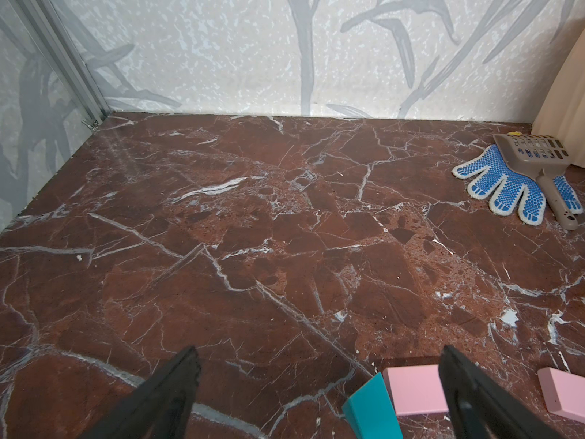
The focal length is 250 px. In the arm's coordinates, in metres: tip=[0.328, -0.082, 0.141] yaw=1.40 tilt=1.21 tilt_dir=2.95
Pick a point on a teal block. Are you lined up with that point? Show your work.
Teal block: at (368, 409)
Spot straight below the gripper: (307, 412)
Error right in the image ≈ 0.042 m
Error up in the image ≈ -0.002 m
Image right, in the arm's axes = (cos(yaw), sin(yaw)) = (cos(1.40), sin(1.40)) = (0.170, 0.985)
Image up, in the arm's axes = (-sin(yaw), cos(yaw)) = (-0.985, 0.170)
Move = error right * image right + error up * image up = 0.042 * (0.170, 0.985) + (-0.002) * (-0.985, 0.170) = (0.009, 0.041) m
Target = tip + move = (0.328, -0.082) + (0.009, 0.041) = (0.337, -0.041) m
Distance to move = sqrt(0.009^2 + 0.041^2) = 0.042 m
Lined up (within 0.02 m)? 0.042 >= 0.02, so no
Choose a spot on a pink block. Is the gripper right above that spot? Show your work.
Pink block: at (414, 386)
Spot straight below the gripper: (307, 412)
Error right in the image ≈ 0.084 m
Error up in the image ≈ 0.013 m
Image right, in the arm's axes = (cos(yaw), sin(yaw)) = (cos(1.40), sin(1.40)) = (0.170, 0.985)
Image up, in the arm's axes = (-sin(yaw), cos(yaw)) = (-0.985, 0.170)
Move = error right * image right + error up * image up = 0.084 * (0.170, 0.985) + 0.013 * (-0.985, 0.170) = (0.001, 0.085) m
Target = tip + move = (0.328, -0.082) + (0.001, 0.085) = (0.329, 0.003) m
Distance to move = sqrt(0.001^2 + 0.085^2) = 0.085 m
Lined up (within 0.02 m)? 0.085 >= 0.02, so no
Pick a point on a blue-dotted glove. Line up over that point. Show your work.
Blue-dotted glove: at (514, 185)
Spot straight below the gripper: (307, 412)
Error right in the image ≈ 0.305 m
Error up in the image ≈ 0.257 m
Image right, in the arm's axes = (cos(yaw), sin(yaw)) = (cos(1.40), sin(1.40)) = (0.170, 0.985)
Image up, in the arm's axes = (-sin(yaw), cos(yaw)) = (-0.985, 0.170)
Move = error right * image right + error up * image up = 0.305 * (0.170, 0.985) + 0.257 * (-0.985, 0.170) = (-0.201, 0.344) m
Target = tip + move = (0.328, -0.082) + (-0.201, 0.344) = (0.127, 0.262) m
Distance to move = sqrt((-0.201)^2 + 0.344^2) = 0.398 m
Lined up already (within 0.02 m)? 0.398 >= 0.02, so no
